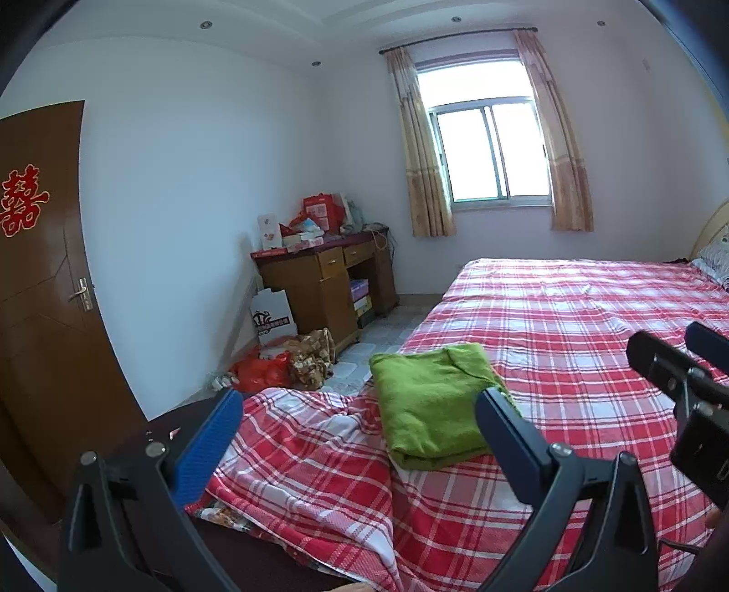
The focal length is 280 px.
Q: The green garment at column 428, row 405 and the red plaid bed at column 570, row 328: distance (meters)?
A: Around 0.507 m
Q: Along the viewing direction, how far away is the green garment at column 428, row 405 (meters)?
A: Around 0.372 m
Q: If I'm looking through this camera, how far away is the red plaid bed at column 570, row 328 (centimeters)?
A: Around 57.2 cm
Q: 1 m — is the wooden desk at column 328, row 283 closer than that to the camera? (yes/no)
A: No
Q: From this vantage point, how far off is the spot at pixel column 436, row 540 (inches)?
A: Around 9.1 in
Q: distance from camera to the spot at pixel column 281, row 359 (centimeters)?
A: Around 163.7 cm
